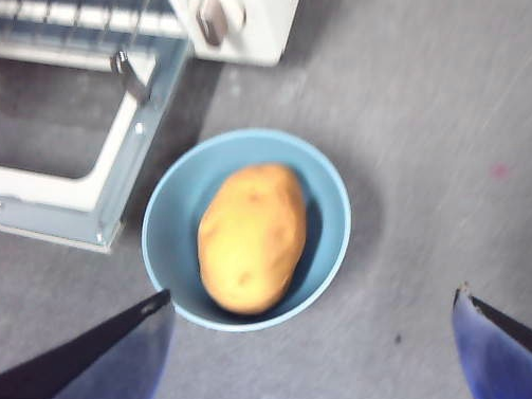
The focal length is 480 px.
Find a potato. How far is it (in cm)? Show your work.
Location: (254, 235)
Endpoints: (251, 165), (251, 313)
Size in the image = 313 - 165 = 148 px
True size ≈ 8.9 cm
Depth = focal length × true size / size in the image = 480 × 8.9 / 148 = 28.9 cm
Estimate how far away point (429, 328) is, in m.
0.29
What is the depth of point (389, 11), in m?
0.39
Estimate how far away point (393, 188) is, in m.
0.33
